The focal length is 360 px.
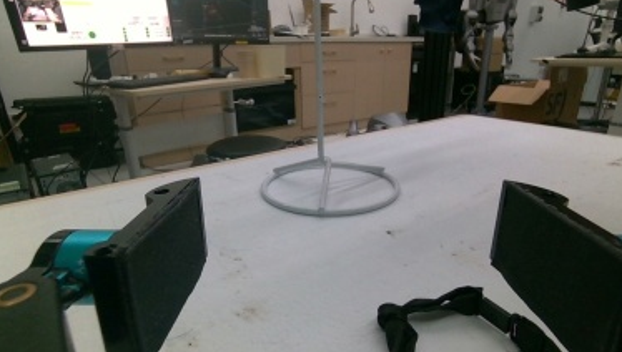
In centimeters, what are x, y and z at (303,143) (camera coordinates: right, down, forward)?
(-6.1, -26.2, 294.3)

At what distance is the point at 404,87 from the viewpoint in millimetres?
3513

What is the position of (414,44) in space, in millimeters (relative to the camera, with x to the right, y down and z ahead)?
(992, -1262, 3452)

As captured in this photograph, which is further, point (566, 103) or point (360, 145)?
point (566, 103)

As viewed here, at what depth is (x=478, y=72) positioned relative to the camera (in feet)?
11.37

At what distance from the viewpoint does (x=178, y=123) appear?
187.6 centimetres

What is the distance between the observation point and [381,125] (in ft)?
10.19

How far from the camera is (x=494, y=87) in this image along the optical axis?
3548 mm

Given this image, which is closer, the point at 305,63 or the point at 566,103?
the point at 566,103

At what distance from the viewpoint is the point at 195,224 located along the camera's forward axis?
0.288ft

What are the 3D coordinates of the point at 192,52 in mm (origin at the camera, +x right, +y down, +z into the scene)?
(-792, -825, 2416)

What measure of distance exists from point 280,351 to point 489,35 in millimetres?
3726

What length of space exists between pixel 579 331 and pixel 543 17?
15.531 ft

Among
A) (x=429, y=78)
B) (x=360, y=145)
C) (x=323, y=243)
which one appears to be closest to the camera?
(x=323, y=243)

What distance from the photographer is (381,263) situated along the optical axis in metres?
0.24

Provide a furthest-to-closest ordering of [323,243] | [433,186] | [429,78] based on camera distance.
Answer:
[429,78]
[433,186]
[323,243]

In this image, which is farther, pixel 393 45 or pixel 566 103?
pixel 393 45

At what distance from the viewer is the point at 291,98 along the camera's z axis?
303.9cm

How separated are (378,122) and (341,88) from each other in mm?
428

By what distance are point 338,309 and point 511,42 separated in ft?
13.04

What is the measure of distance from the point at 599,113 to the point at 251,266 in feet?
13.70

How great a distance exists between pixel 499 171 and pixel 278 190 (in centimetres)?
24.7

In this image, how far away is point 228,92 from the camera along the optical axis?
6.590 feet
